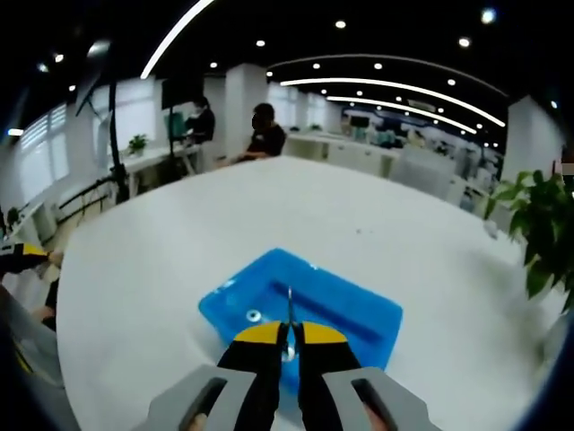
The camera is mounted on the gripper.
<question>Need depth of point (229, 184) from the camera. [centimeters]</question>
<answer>62.6 cm</answer>
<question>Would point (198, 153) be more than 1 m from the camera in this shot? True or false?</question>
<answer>true</answer>
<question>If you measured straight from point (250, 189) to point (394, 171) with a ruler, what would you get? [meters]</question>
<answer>1.099 m</answer>
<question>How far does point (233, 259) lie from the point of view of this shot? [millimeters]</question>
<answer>301 mm</answer>
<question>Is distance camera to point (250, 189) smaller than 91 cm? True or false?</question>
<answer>true</answer>
